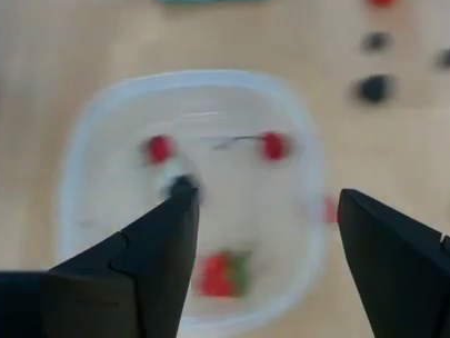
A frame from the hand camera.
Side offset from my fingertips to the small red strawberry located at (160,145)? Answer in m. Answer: Left 0.068 m
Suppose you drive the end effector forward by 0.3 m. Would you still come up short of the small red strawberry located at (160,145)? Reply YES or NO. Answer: NO
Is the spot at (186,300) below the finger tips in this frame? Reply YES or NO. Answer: YES
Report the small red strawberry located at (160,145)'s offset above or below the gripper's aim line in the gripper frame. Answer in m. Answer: Down 0.037 m
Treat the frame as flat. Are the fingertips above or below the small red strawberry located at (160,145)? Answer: Below
